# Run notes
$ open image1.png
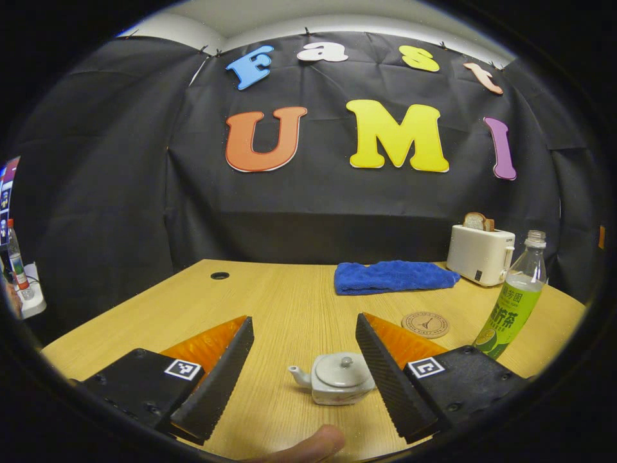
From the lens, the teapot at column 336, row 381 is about 11.4 centimetres away.
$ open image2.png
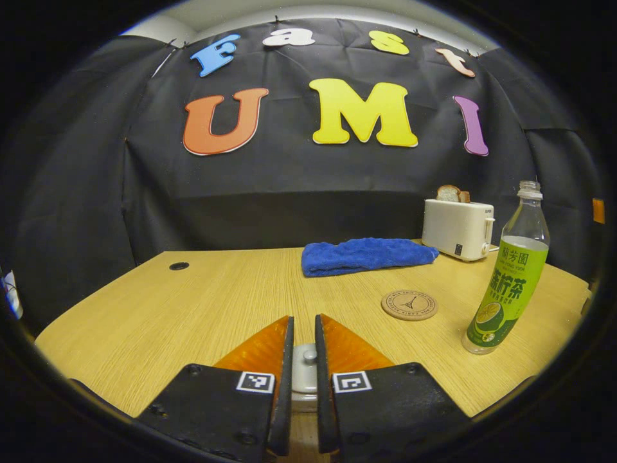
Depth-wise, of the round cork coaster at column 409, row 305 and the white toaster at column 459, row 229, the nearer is the round cork coaster.
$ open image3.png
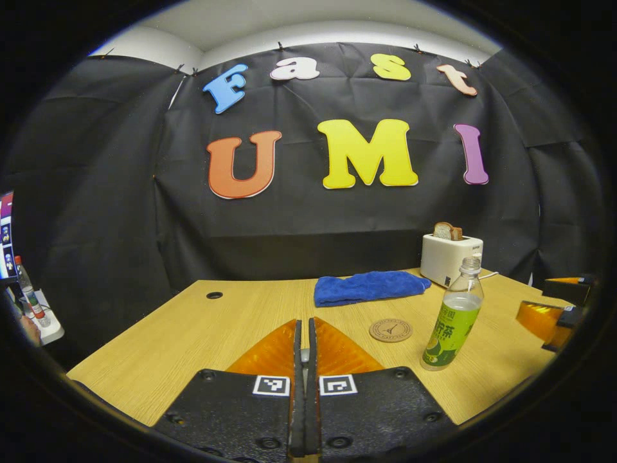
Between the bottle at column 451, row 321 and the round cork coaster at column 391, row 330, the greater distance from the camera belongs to the round cork coaster.
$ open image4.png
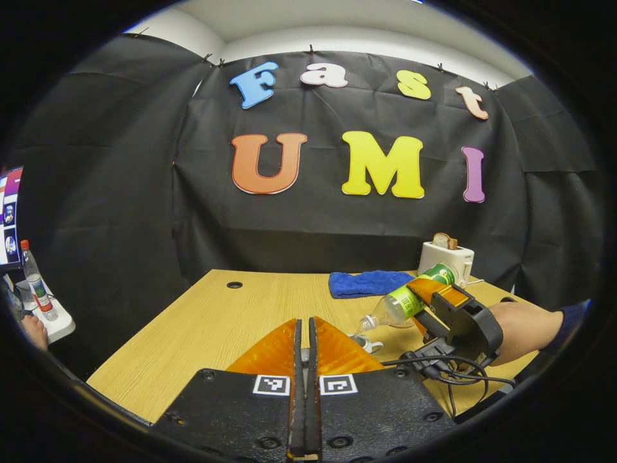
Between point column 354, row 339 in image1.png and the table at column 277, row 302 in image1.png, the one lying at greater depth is the table at column 277, row 302 in image1.png.
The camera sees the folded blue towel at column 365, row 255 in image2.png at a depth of 44.0 centimetres.
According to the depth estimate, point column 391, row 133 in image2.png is 54.5 centimetres from the camera.
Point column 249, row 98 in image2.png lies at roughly 54.8 centimetres from the camera.
